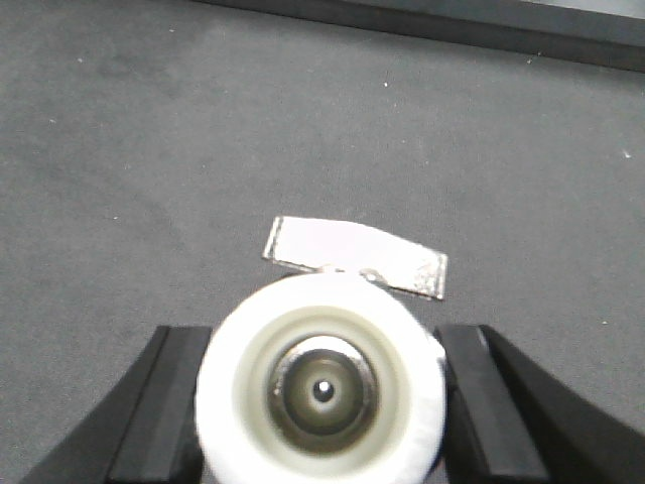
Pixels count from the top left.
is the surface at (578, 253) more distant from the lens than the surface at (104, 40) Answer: No.
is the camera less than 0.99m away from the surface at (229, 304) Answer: Yes.
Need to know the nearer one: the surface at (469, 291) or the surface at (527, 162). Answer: The surface at (469, 291).
